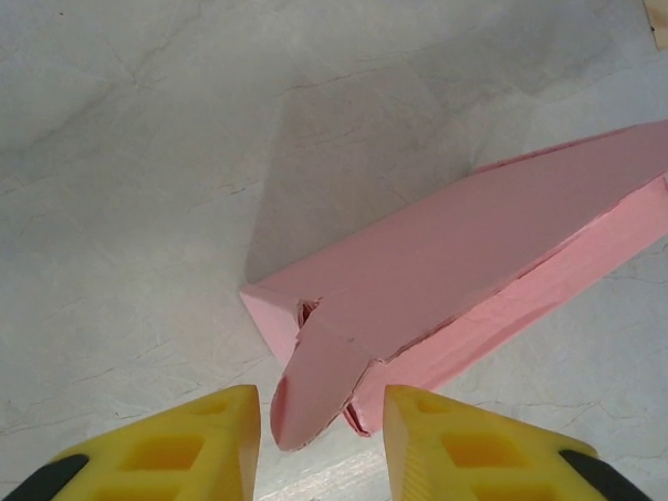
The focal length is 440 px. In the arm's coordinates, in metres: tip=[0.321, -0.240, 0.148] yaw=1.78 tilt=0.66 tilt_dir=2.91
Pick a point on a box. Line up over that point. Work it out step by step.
Box: at (468, 243)
Where the gripper would land: (320, 408)
Offset right in the image ≈ 0.046 m
Offset up in the image ≈ 0.038 m
Image right, in the arm's axes = (cos(yaw), sin(yaw)) = (cos(1.78), sin(1.78)) = (-0.208, 0.978)
Image up, in the arm's axes = (-sin(yaw), cos(yaw)) = (-0.978, -0.208)
Move = offset right · image right + offset up · image up = 0.046 · (-0.208, 0.978) + 0.038 · (-0.978, -0.208) = (-0.047, 0.037) m
Target = tip + move = (0.321, -0.240) + (-0.047, 0.037) = (0.274, -0.203) m
Length of the move = √((-0.047)² + 0.037²) = 0.060 m
Lined up already (within 0.02 m)? 0.060 ≥ 0.02, so no
